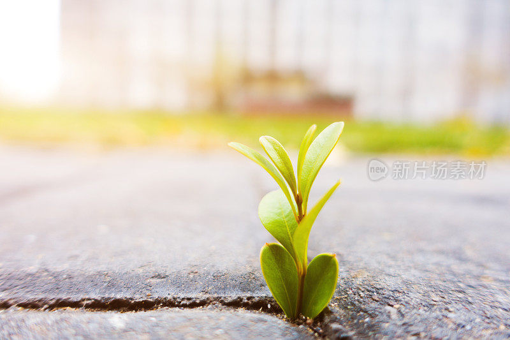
The range from the camera to the plant stem near (301, 290) is 5.4 inches.
The camera's distance to the green leaf near (317, 158) comes out to 5.0 inches.
Out of the spot at (242, 291) and the spot at (287, 243), closest to the camera is the spot at (287, 243).
The distance from the plant stem near (301, 290) to the young plant sprout near (295, 223) is 0.9 inches.
The z-distance from the camera to the pair of lower leaves near (290, 280) is 5.4 inches.
